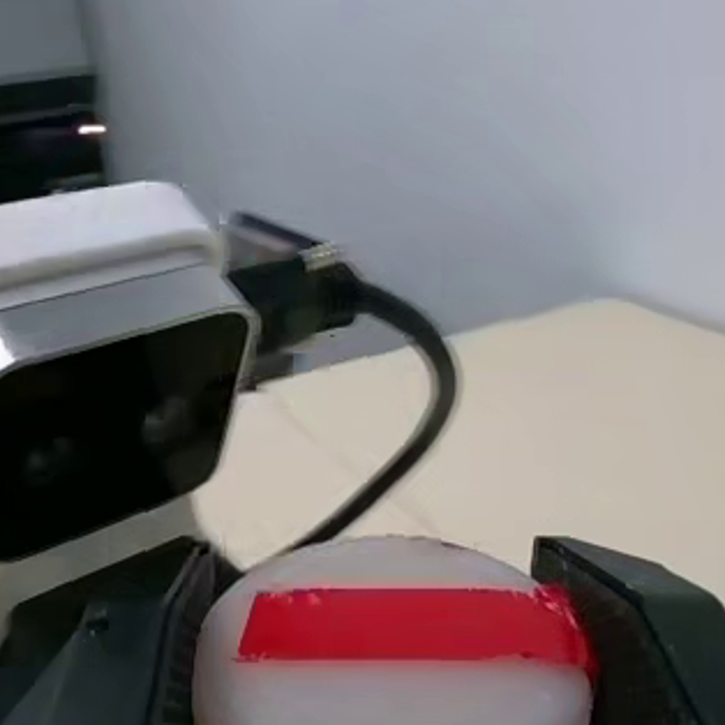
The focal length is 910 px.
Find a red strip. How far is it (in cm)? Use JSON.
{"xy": [335, 622], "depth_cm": 8.4}
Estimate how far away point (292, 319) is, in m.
0.14
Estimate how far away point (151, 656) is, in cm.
7.3
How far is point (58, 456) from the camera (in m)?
0.11
